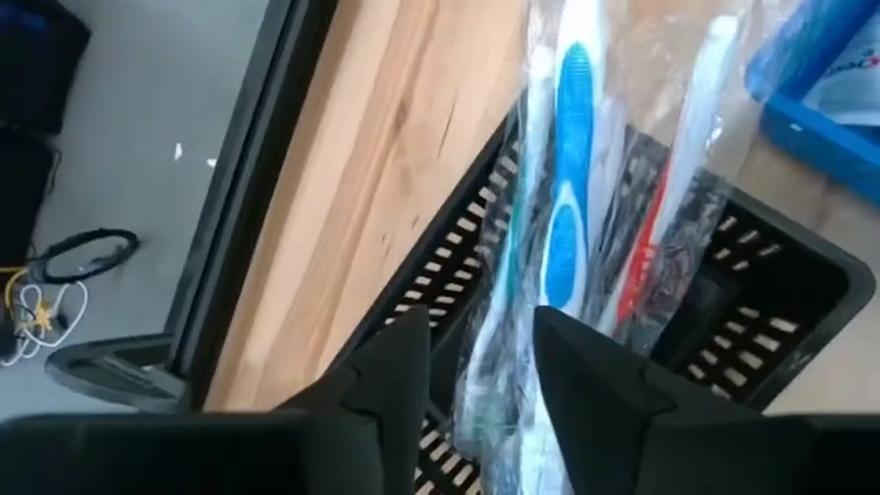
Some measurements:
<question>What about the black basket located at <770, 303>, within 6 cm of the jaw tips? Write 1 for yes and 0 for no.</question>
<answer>0</answer>
